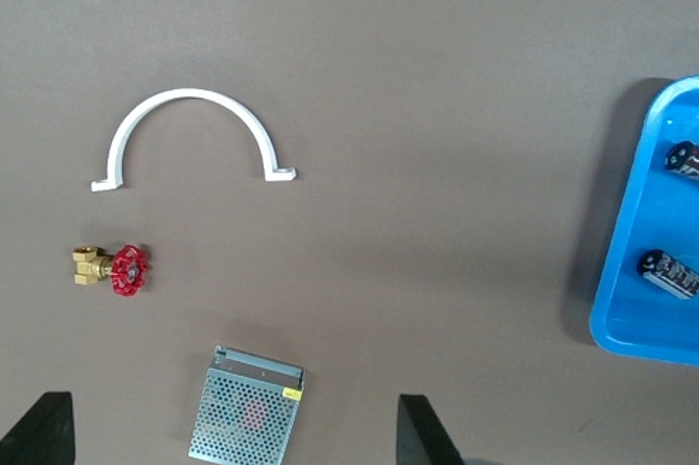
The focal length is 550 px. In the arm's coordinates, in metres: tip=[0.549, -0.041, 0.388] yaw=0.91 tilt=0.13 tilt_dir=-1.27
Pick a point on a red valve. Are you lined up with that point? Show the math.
Red valve: at (128, 268)
Going straight down, the gripper lands at: (288, 203)
Offset right in the image ≈ -0.158 m
Offset up in the image ≈ -0.059 m
Image right, in the arm's axes = (cos(yaw), sin(yaw)) = (cos(0.91), sin(0.91)) = (0.614, 0.790)
Image up, in the arm's axes = (-sin(yaw), cos(yaw)) = (-0.790, 0.614)
Move = offset right * image right + offset up * image up = -0.158 * (0.614, 0.790) + (-0.059) * (-0.790, 0.614) = (-0.050, -0.161) m
Target = tip + move = (0.549, -0.041) + (-0.050, -0.161) = (0.499, -0.202) m
Length of the move = sqrt((-0.050)^2 + (-0.161)^2) = 0.169 m
Lined up (within 0.02 m)? 0.169 >= 0.02, so no
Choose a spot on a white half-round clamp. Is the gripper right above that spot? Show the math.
White half-round clamp: at (275, 175)
Going straight down, the gripper lands at: (288, 203)
Offset right in the image ≈ -0.010 m
Offset up in the image ≈ 0.031 m
Image right, in the arm's axes = (cos(yaw), sin(yaw)) = (cos(0.91), sin(0.91)) = (0.614, 0.790)
Image up, in the arm's axes = (-sin(yaw), cos(yaw)) = (-0.790, 0.614)
Move = offset right * image right + offset up * image up = -0.010 * (0.614, 0.790) + 0.031 * (-0.790, 0.614) = (-0.031, 0.011) m
Target = tip + move = (0.549, -0.041) + (-0.031, 0.011) = (0.518, -0.030) m
Length of the move = sqrt((-0.031)^2 + 0.011^2) = 0.033 m
Lined up (within 0.02 m)? 0.033 >= 0.02, so no
